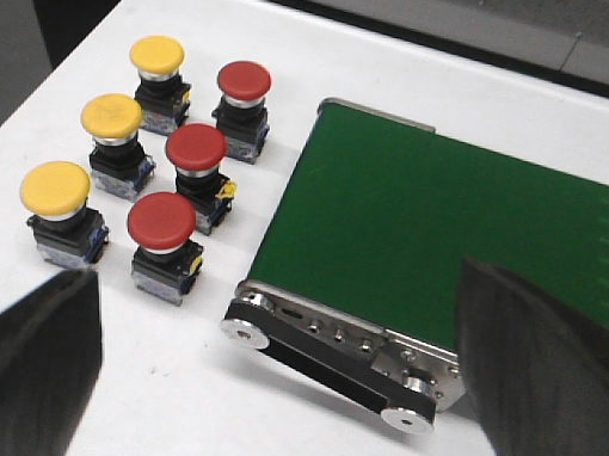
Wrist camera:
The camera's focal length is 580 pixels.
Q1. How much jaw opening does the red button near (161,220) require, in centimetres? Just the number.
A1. 3.7

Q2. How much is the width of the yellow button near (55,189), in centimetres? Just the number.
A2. 3.7

